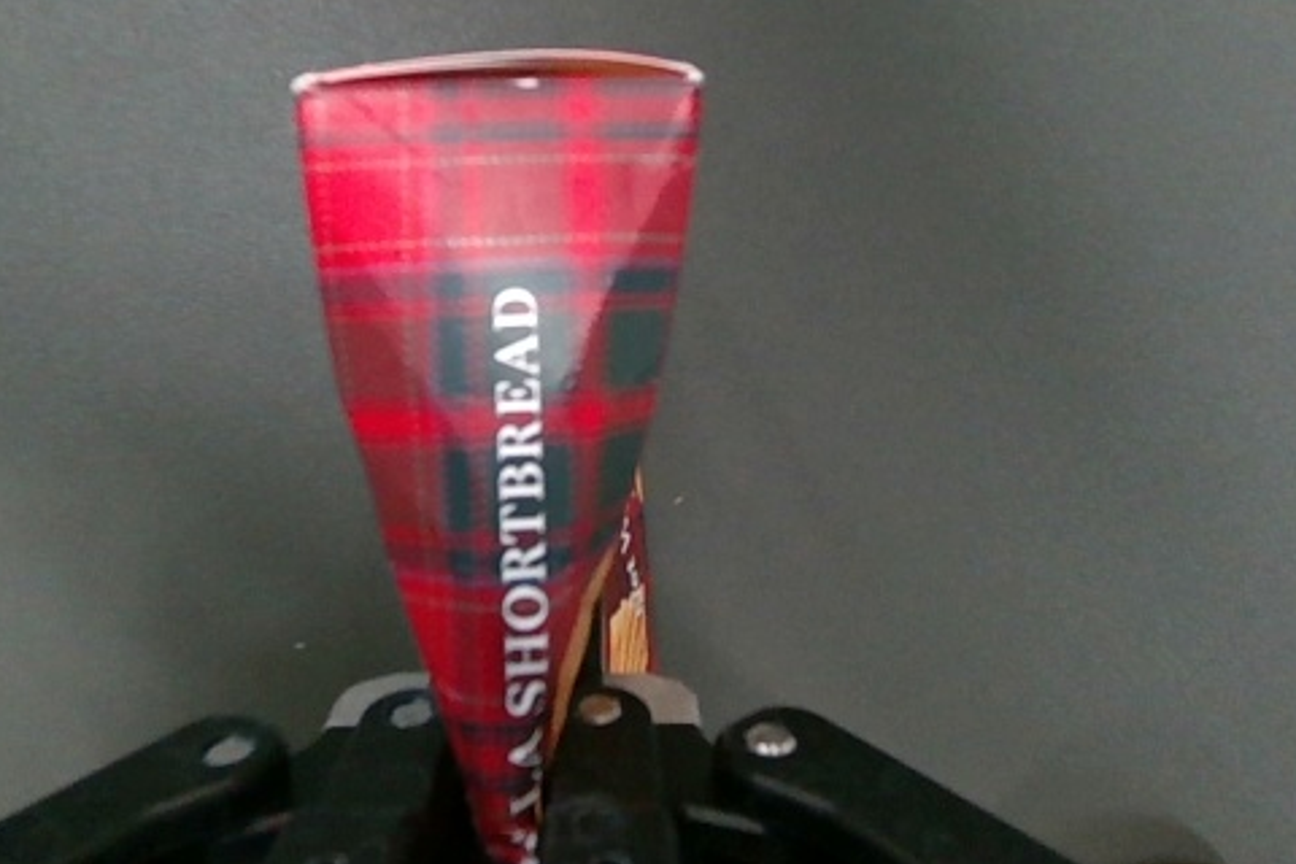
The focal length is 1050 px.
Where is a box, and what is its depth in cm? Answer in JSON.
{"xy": [506, 411], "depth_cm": 9.4}
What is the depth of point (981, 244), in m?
0.226
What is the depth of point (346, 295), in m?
0.095
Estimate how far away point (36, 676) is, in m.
0.200
